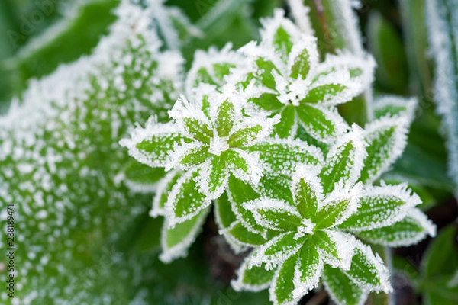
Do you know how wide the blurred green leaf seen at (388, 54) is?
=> 0.2 in
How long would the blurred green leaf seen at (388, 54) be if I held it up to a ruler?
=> 0.6 in
